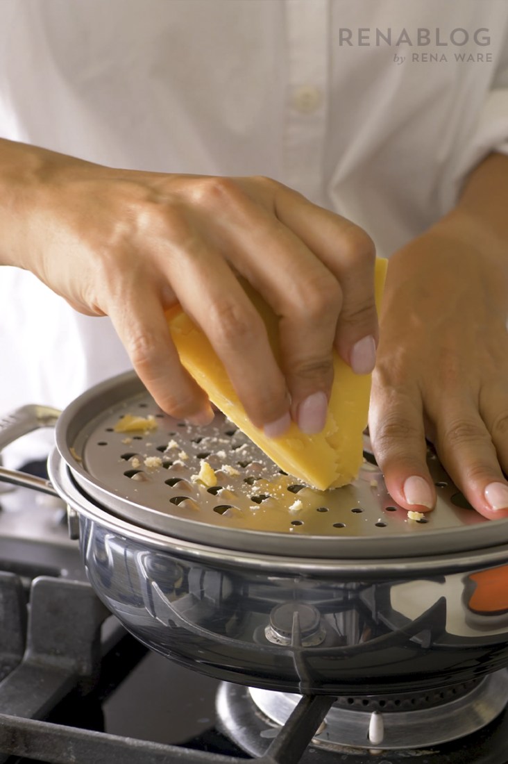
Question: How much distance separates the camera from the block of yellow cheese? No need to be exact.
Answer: approx. 16 inches

